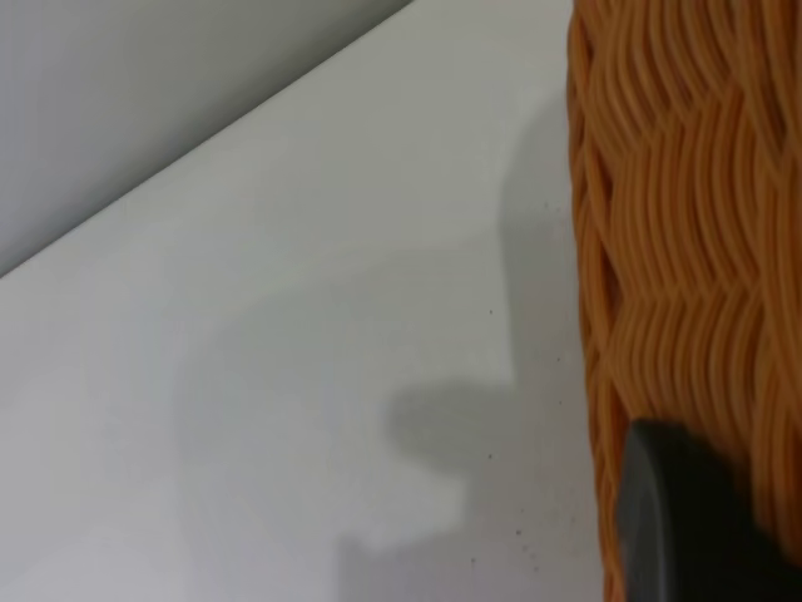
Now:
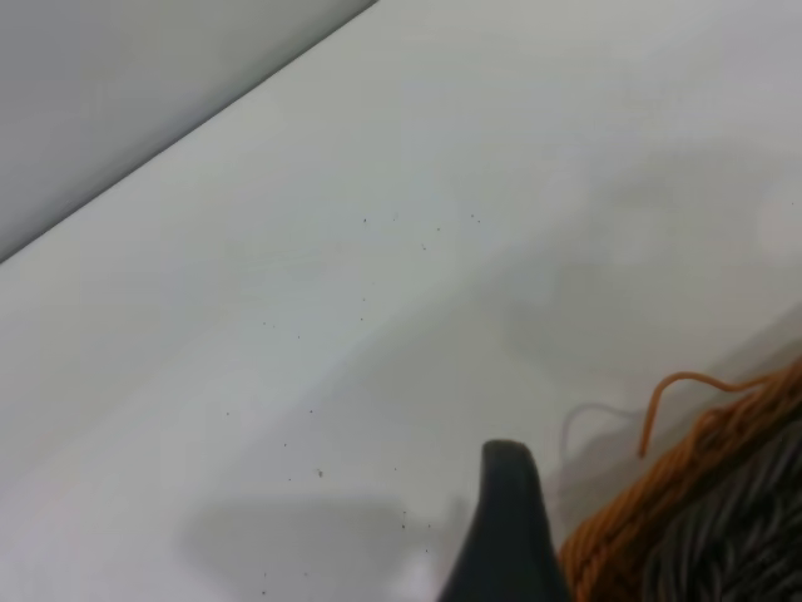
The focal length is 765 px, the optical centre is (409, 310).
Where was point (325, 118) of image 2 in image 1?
out of view
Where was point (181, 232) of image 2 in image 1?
[444, 110]
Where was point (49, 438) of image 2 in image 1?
[282, 331]
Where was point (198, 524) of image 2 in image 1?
[432, 456]
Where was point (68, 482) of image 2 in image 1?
[296, 382]
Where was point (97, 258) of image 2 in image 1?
[349, 135]
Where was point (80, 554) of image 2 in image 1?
[302, 465]
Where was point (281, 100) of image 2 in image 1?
out of view
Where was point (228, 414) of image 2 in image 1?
[478, 333]
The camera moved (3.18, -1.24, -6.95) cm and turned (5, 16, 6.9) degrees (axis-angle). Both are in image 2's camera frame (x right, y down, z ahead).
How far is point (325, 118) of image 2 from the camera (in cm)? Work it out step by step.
Match in image 1: out of view, so can't triangulate
Estimated depth ~ 41.9 cm
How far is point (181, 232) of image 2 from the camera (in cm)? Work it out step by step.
Match in image 1: (444, 110)
Lens distortion: small
With the camera's turn undone = (444, 110) rotated by (-5, -16, -6.9) degrees = (208, 185)
Disparity in y = 185 - 232 = -47 px
Pixels from centre = 185 - 310 = -125 px
Depth = (focal length * move down - pixels from centre * move ahead) / disparity = (765 * (-1.24) - (-125) * (-6.95)) / (-47) = (-948.6 - 868.75) / (-47) = -1817.35 / (-47) = 38.7 cm
